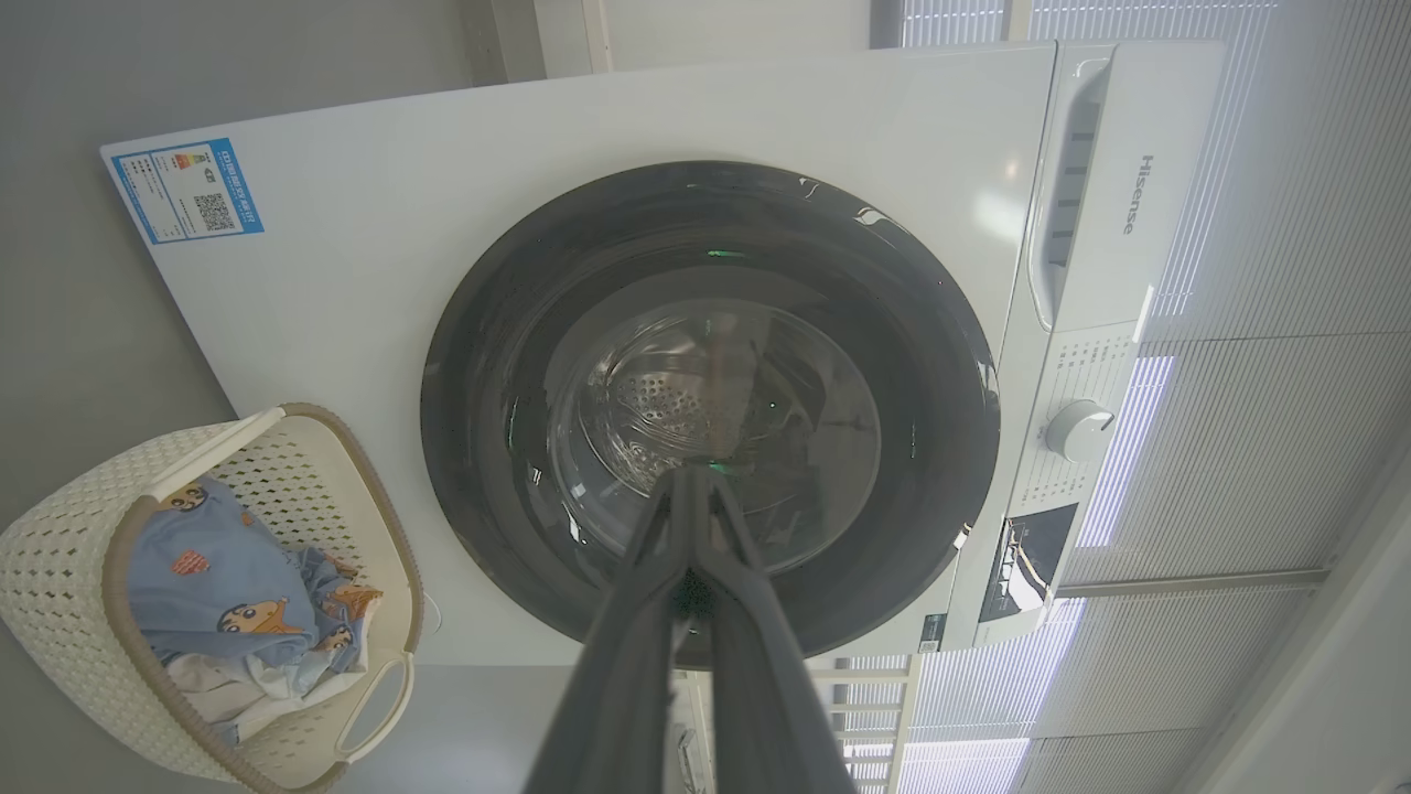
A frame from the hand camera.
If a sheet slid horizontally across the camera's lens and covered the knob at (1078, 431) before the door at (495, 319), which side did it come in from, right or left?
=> right
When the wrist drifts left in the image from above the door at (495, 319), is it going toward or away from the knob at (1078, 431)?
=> away from
